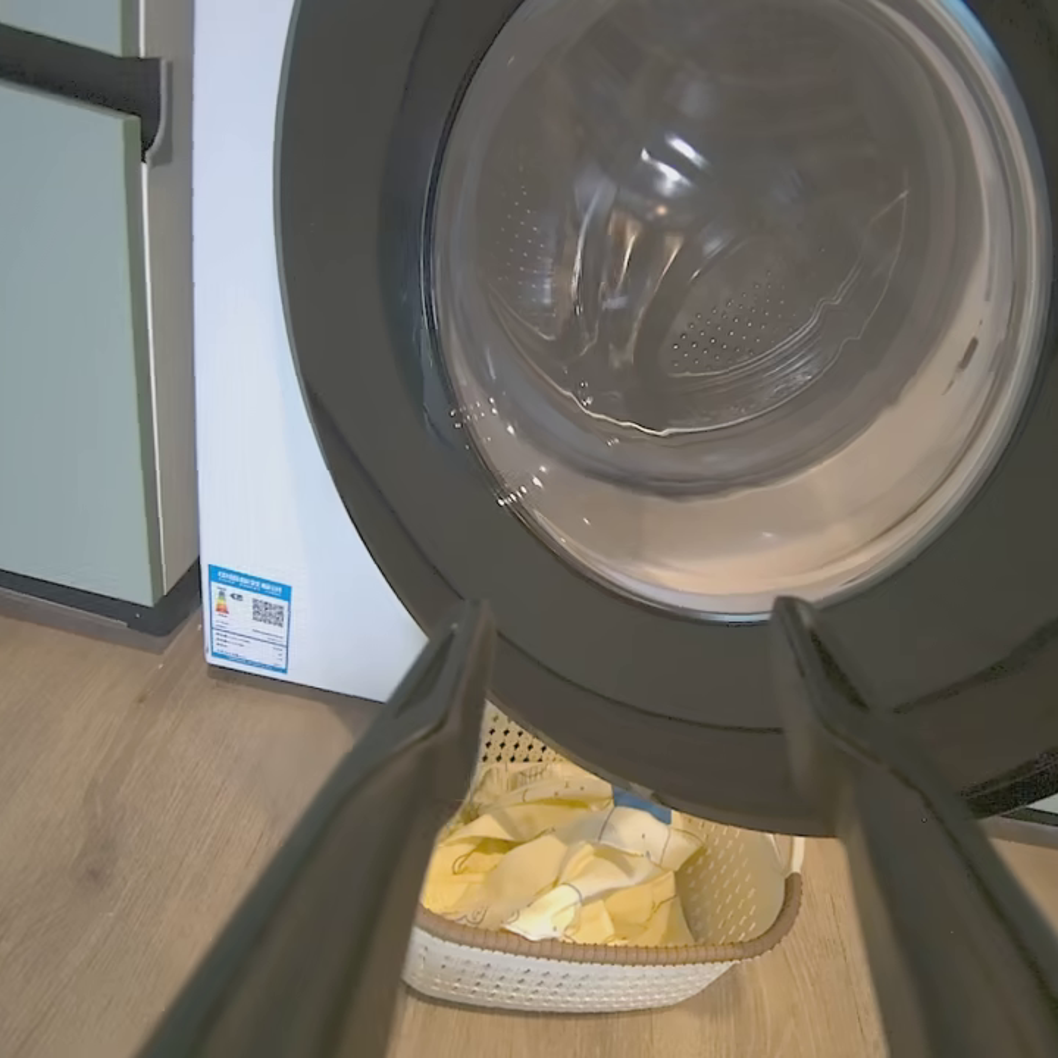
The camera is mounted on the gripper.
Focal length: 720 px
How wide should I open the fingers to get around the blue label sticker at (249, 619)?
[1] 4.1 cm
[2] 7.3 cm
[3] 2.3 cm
2
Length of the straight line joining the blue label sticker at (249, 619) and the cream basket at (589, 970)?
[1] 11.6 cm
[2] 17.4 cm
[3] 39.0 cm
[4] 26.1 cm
3
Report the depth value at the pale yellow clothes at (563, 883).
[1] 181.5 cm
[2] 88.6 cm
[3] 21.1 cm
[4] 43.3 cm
4
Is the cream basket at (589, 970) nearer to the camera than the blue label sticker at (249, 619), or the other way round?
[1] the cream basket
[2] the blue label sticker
1
